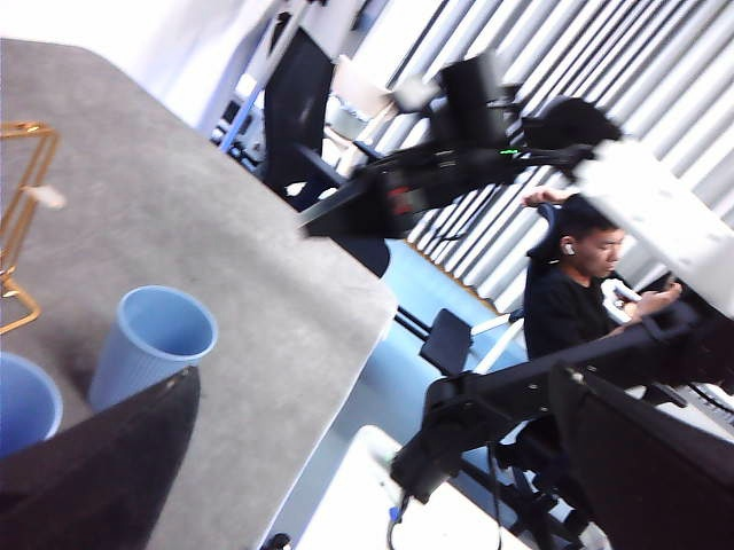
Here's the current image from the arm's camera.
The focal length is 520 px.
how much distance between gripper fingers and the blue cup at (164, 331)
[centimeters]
41.0

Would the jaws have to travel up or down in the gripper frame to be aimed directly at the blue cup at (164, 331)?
down

